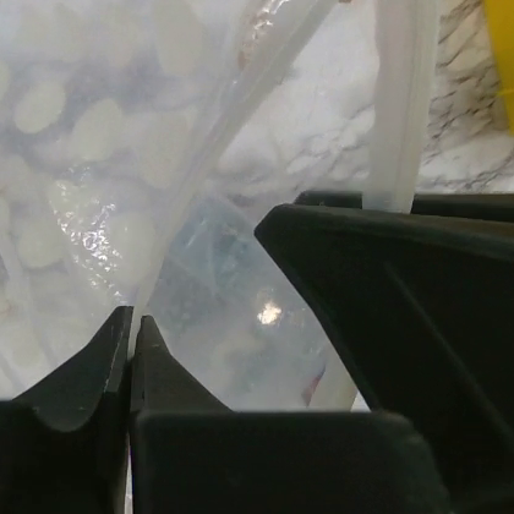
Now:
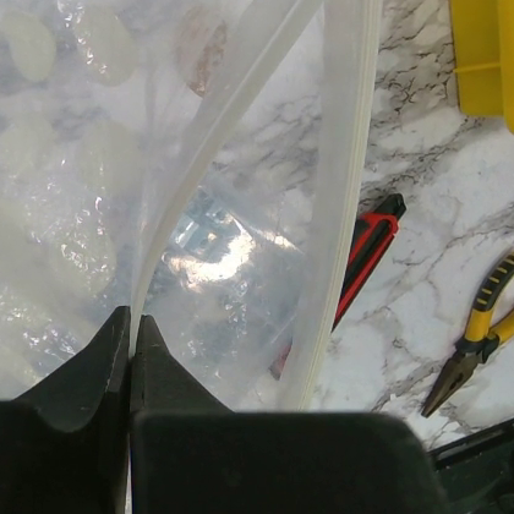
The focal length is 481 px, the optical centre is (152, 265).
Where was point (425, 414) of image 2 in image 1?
hidden
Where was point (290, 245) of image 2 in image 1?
hidden
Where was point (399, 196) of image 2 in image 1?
hidden
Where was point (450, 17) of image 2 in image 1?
[490, 40]
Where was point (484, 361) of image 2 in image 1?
out of view
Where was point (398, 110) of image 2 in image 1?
[437, 137]
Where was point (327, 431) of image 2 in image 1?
on the gripper
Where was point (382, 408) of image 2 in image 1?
hidden
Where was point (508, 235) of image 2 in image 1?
out of view
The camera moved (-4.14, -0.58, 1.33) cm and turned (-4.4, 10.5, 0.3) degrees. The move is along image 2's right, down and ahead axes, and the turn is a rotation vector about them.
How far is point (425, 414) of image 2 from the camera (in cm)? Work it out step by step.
Match in image 1: hidden, so can't triangulate
Depth ≈ 42.0 cm
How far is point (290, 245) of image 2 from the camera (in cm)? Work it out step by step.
Match in image 1: hidden, so can't triangulate
Depth ≈ 34.5 cm
